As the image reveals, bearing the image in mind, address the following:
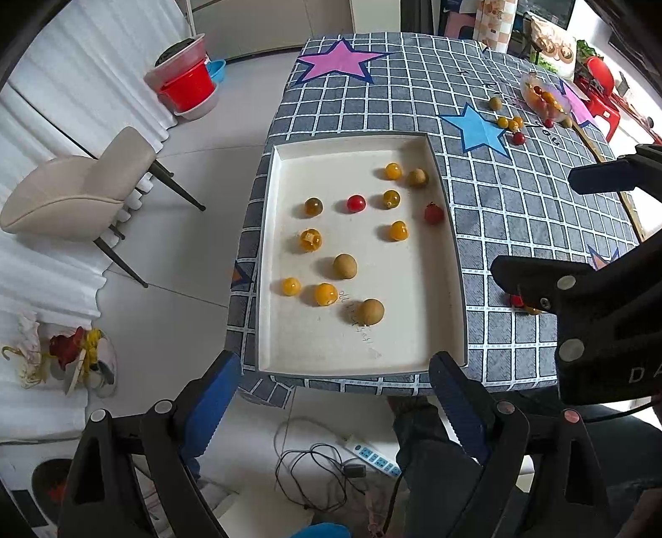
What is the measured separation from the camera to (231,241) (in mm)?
979

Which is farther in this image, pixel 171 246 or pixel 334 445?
pixel 171 246

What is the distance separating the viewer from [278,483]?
68.7cm

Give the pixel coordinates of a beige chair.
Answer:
[76,189]

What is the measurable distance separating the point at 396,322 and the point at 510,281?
0.594 ft

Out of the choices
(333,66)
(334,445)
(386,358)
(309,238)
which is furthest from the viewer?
(334,445)

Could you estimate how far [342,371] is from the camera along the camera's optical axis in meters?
0.251

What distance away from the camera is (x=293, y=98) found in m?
0.399

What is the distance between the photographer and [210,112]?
4.243ft

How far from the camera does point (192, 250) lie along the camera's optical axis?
1.000 meters

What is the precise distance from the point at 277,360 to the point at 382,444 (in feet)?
2.200

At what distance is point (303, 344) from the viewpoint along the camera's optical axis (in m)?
0.270

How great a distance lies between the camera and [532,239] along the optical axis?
0.879 ft

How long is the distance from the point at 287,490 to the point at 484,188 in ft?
3.476

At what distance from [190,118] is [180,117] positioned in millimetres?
141

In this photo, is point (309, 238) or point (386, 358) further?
point (309, 238)

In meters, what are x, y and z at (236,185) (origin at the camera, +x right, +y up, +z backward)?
(-0.424, 0.377, -1.061)

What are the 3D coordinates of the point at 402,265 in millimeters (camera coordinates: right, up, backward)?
(80, 5, -281)

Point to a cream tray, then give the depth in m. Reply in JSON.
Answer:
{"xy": [447, 231], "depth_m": 0.266}
